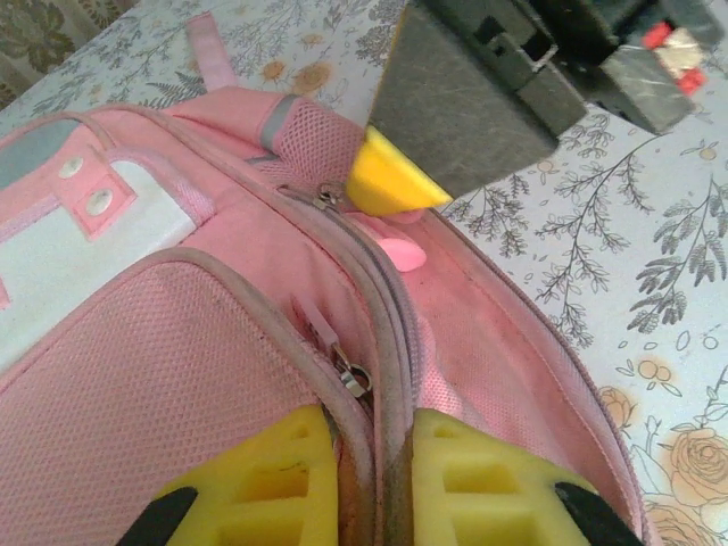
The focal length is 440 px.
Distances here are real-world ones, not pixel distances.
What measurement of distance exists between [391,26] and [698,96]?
0.751 ft

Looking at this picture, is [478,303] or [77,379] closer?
[77,379]

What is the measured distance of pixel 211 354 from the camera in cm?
11.7

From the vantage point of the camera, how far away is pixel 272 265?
0.144 metres

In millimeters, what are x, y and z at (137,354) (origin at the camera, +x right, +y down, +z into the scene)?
(-64, 22, 122)

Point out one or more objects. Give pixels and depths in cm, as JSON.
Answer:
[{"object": "metal slider", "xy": [354, 381], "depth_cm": 9.8}]

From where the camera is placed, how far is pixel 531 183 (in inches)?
10.50

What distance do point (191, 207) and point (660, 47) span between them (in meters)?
0.152

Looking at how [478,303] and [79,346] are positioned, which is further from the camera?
[478,303]

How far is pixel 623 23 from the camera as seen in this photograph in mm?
93

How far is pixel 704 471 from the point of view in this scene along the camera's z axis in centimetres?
18.2

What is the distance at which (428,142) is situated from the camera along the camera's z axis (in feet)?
0.427

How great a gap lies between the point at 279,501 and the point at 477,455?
0.032 meters

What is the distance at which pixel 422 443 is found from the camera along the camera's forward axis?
0.076m

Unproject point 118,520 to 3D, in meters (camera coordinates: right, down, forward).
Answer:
(-0.060, 0.060, 0.106)

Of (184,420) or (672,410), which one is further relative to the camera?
(672,410)

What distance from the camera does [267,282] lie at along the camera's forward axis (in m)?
0.139

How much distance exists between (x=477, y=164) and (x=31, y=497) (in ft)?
0.488
